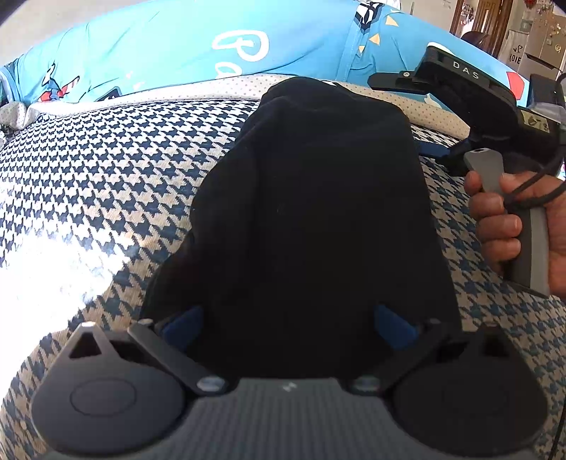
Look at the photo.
Question: What's the camera-distance offset of the spot at pixel <91, 177> beyond the spot at pixel <172, 239>? (Unit: cm) No need to be exact. Number only.
Answer: 3

Question: Give me the direct distance from the spot at pixel <91, 177> to the spot at pixel <356, 255>. (Unit: cm) No need to be exact. Number only.
Answer: 26

Question: Given 10 cm, is the spot at pixel <109, 160> nearer the camera than that?
Answer: no

Question: How much farther from the camera is the spot at pixel <282, 64> than the spot at pixel <214, 214>? (Unit: cm) No need to be exact. Number only.
Answer: 16

